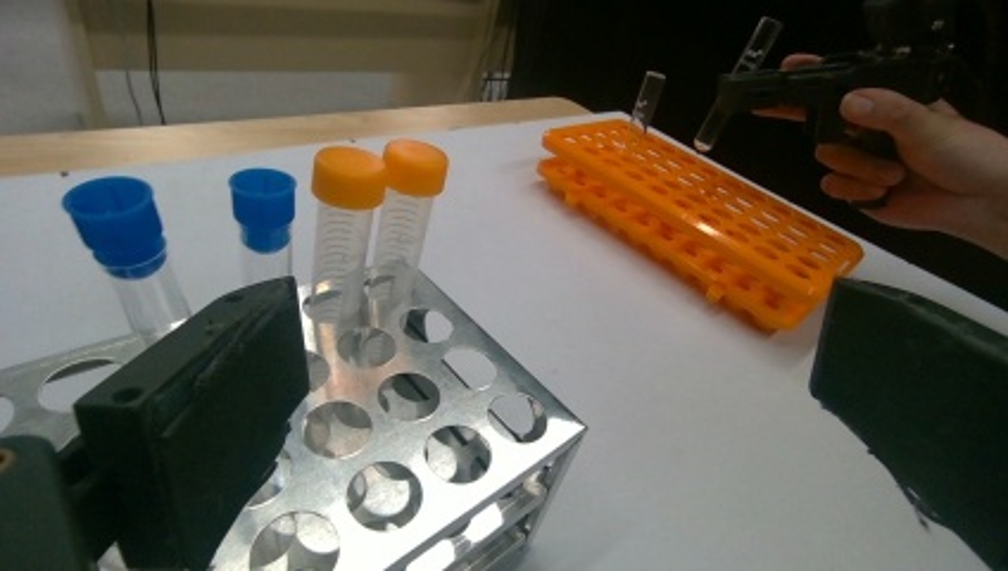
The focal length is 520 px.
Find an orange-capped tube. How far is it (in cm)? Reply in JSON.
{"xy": [414, 160], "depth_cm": 15.9}
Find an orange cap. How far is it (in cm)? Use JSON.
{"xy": [348, 174], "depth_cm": 14.3}
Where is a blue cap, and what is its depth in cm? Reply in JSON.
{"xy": [260, 184], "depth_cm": 13.7}
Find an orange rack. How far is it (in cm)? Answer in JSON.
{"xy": [761, 255], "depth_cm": 34.0}
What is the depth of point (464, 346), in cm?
17.7
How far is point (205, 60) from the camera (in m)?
1.366
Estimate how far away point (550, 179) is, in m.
0.440
